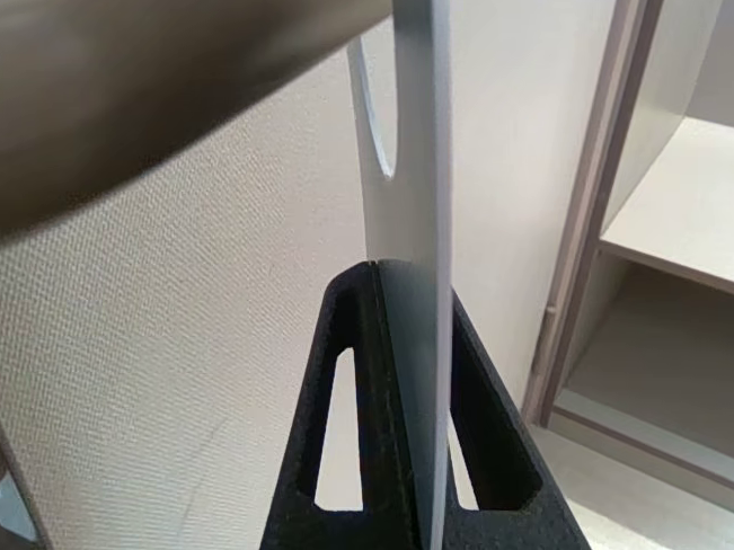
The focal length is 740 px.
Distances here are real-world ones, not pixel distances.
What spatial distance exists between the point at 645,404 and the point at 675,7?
628 mm

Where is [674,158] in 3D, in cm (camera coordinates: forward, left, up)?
(121.2, -48.6, 18.3)

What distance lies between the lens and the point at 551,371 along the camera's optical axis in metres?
1.17

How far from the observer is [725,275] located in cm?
96.1

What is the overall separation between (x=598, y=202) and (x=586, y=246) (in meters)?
0.08

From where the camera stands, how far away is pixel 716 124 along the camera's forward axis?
1.31 metres

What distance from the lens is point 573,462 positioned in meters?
1.19

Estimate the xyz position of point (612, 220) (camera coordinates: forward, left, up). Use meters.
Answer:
(1.064, -0.343, 0.075)

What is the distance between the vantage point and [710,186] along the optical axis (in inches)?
45.13

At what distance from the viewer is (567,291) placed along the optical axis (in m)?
1.05

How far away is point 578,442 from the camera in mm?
1229

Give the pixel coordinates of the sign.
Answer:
[418,127]

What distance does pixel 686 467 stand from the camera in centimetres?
114.4
